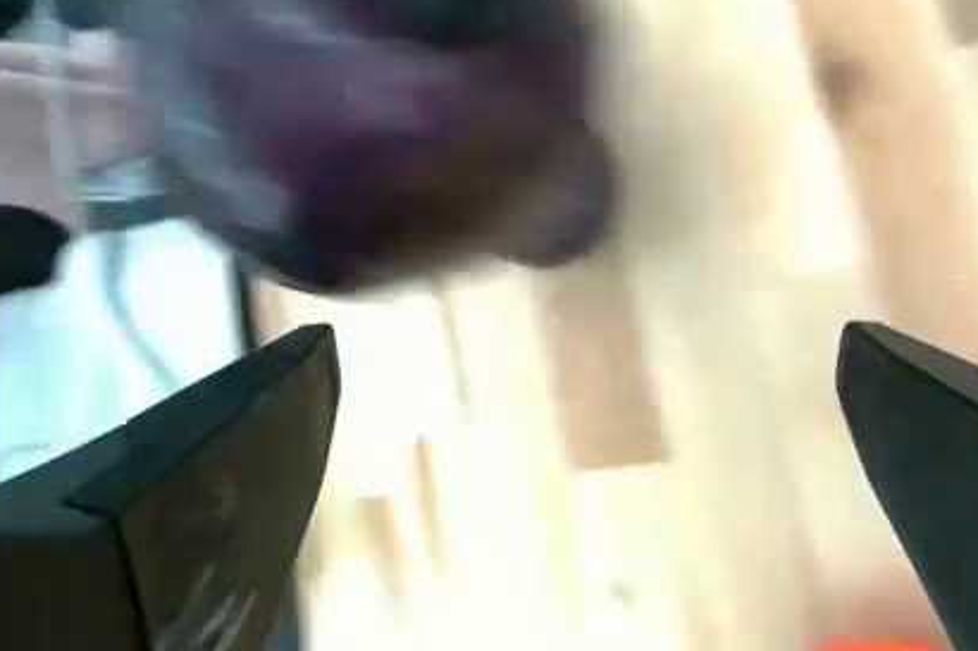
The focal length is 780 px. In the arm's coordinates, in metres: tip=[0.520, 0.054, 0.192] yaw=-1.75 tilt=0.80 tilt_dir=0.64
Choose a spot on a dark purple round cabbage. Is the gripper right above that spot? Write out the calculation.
Dark purple round cabbage: pixel (382, 151)
Spot straight below the gripper: (884, 353)
Gap right in the picture ≈ 0.000 m
Gap up in the picture ≈ 0.022 m
Picture right, in the arm's axes = (cos(yaw), sin(yaw)) = (cos(-1.75), sin(-1.75)) = (-0.178, -0.984)
Picture up, in the arm's axes = (-sin(yaw), cos(yaw)) = (0.984, -0.178)
Move = gap right × picture right + gap up × picture up = 0.000 × (-0.178, -0.984) + 0.022 × (0.984, -0.178) = (0.022, -0.004) m
Goal = tip + move = (0.520, 0.054) + (0.022, -0.004) = (0.542, 0.050) m
Distance to move = √(0.022² + (-0.004)²) = 0.022 m
Lined up (within 0.02 m)? 0.022 ≥ 0.02, so no
